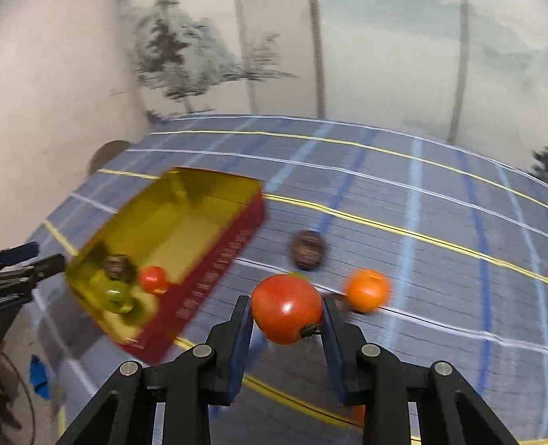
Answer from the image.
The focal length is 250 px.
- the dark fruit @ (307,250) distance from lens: 0.243 m.
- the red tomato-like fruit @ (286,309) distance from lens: 0.097 m.
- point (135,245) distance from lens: 0.312 m.
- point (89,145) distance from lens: 1.348 m.
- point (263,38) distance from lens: 0.871 m.
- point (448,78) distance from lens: 0.549 m.
